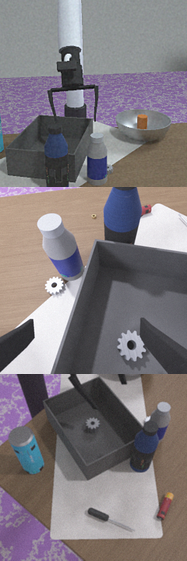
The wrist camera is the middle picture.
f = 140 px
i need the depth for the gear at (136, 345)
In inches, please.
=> Around 7.3 in.
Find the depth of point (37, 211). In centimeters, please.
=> 36.9 cm from the camera.
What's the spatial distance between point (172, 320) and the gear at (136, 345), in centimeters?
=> roughly 7.7 cm
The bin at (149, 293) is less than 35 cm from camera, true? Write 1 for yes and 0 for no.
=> 1
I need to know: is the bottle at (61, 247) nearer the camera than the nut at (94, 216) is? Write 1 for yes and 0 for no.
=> 1
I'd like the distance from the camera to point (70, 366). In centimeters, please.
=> I'd estimate 19.7 cm.
